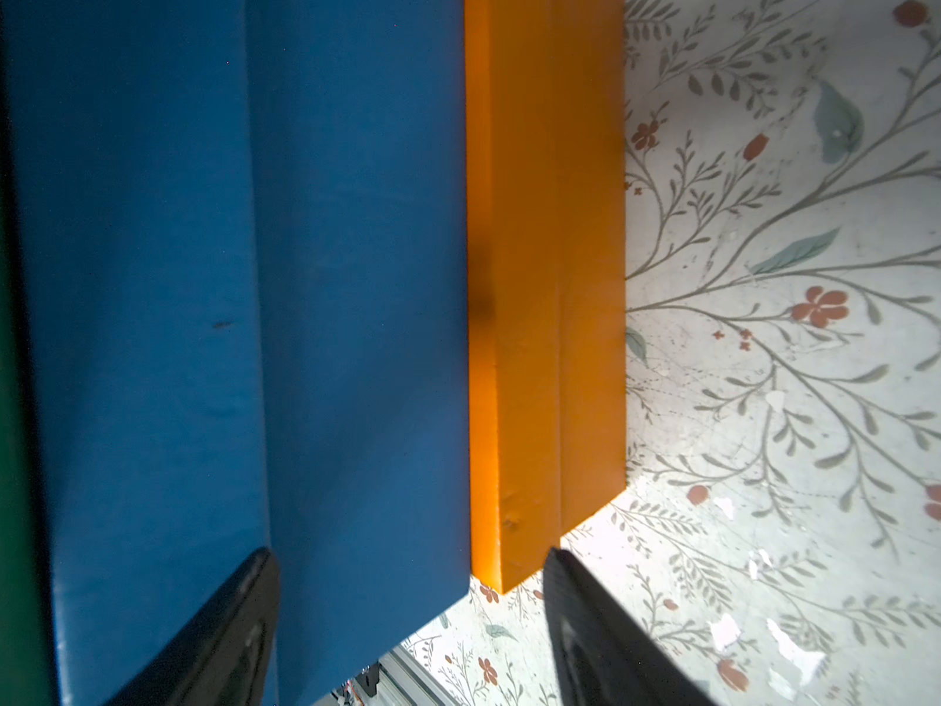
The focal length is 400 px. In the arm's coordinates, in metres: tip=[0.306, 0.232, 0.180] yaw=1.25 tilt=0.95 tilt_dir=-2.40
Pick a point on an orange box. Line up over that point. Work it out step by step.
Orange box: pixel (544, 50)
Spot straight below the gripper: (674, 441)
Offset right in the image ≈ -0.024 m
Offset up in the image ≈ 0.157 m
Image right, in the arm's axes = (cos(yaw), sin(yaw)) = (cos(1.25), sin(1.25)) = (0.315, 0.949)
Image up, in the arm's axes = (-sin(yaw), cos(yaw)) = (-0.949, 0.315)
Move = offset right × image right + offset up × image up = -0.024 × (0.315, 0.949) + 0.157 × (-0.949, 0.315) = (-0.157, 0.027) m
Target = tip + move = (0.306, 0.232) + (-0.157, 0.027) = (0.149, 0.259) m
Length of the move = √((-0.157)² + 0.027²) = 0.159 m
Lined up before the move (within 0.02 m)? 0.159 ≥ 0.02, so no
